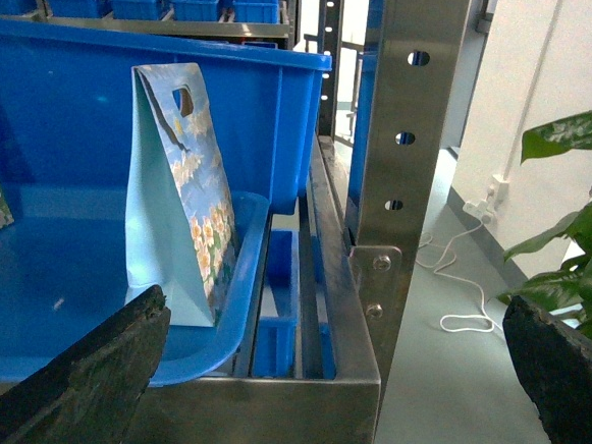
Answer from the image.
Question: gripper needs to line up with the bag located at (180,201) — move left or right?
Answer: Left.

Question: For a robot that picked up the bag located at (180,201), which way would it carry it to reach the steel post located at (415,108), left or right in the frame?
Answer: Right.

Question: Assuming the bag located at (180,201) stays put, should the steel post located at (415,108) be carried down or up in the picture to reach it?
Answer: Down.

